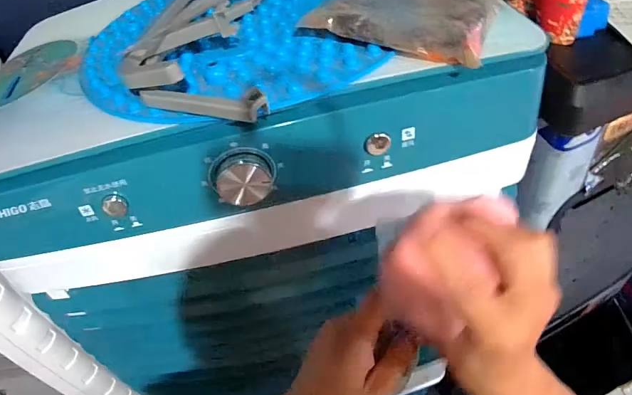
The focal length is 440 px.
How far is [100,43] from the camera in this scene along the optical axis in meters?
0.406

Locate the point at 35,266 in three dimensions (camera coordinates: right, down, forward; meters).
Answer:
(-0.293, 0.077, 0.390)

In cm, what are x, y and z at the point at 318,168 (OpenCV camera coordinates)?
(0.2, -2.3, 35.1)

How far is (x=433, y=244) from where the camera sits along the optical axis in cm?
21.4

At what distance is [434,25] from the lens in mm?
299

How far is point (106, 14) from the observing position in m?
0.466

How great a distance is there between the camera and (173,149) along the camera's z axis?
30.7 centimetres

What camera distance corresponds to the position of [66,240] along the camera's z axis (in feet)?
1.146

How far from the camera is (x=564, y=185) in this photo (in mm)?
501

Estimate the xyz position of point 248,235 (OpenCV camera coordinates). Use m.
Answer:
(-0.060, 0.034, 0.389)

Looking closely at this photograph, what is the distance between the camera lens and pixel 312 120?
323 mm

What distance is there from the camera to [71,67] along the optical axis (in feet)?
1.288
